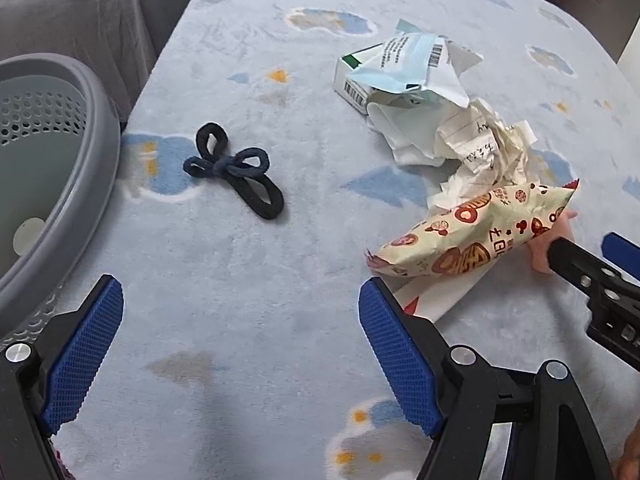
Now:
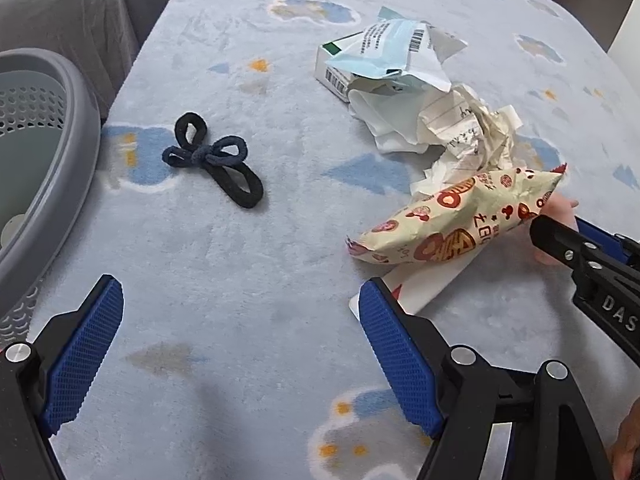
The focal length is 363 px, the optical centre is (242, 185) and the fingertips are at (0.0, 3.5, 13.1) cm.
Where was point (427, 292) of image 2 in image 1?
[442, 304]
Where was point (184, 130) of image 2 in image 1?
[205, 140]
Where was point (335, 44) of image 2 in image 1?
[354, 57]
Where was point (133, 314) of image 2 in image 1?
[154, 323]
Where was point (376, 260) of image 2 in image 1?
[395, 273]
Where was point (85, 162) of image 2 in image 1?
[105, 170]
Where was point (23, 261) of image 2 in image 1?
[43, 268]
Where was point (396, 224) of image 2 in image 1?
[415, 239]
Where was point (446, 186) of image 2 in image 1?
[462, 200]
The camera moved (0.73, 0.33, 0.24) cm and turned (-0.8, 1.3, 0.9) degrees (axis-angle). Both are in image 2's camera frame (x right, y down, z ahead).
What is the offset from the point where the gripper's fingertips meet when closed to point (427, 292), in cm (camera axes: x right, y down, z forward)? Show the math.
Same point in image 1: (442, 304)
Lens distortion: too large to triangulate
Depth: about 15.1 cm
Right of the camera: about 8.8 cm
Down from the camera: about 5.1 cm
From the fingertips = (right, down, depth) - fingertips = (8.8, 5.1, 15.1) - (0.0, 3.5, 13.1) = (8.8, 1.6, 2.0) cm
Is that point where the fingertips would close? no
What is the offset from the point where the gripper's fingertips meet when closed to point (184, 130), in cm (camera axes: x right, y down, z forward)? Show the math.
Same point in image 1: (205, 140)
Lens distortion: too large to triangulate
Depth: about 21.2 cm
Right of the camera = (x - centre x) * depth / focal length = (184 - 242) * 21.2 / 363 = -3.4 cm
Down from the camera = (y - centre y) * depth / focal length = (130 - 185) * 21.2 / 363 = -3.2 cm
From the fingertips = (right, down, depth) - fingertips = (-3.4, -3.2, 21.2) - (0.0, 3.5, 13.1) = (-3.4, -6.7, 8.1) cm
Is that point where the fingertips would close? no
